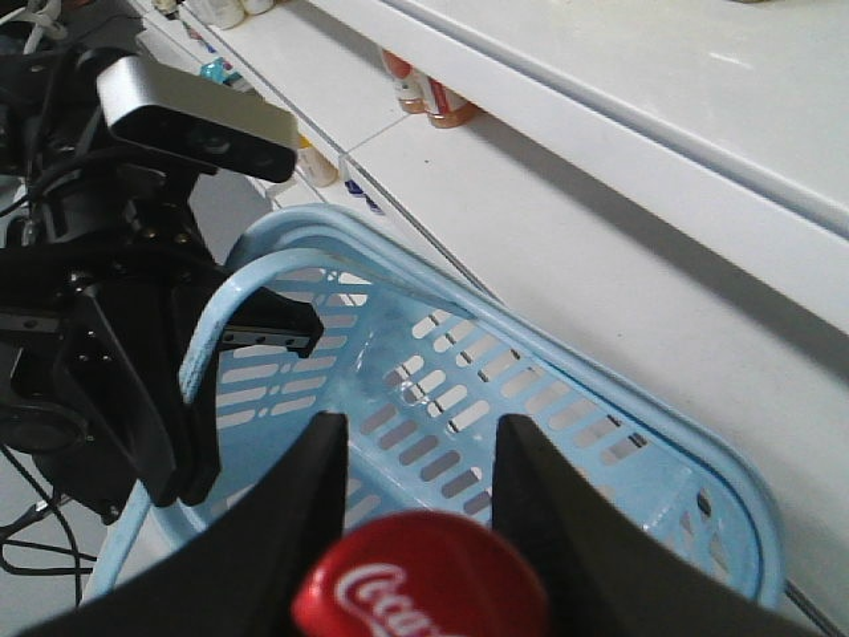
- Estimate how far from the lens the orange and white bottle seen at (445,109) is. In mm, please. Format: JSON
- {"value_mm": 791}
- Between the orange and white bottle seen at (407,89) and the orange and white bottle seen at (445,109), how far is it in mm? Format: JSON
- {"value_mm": 58}
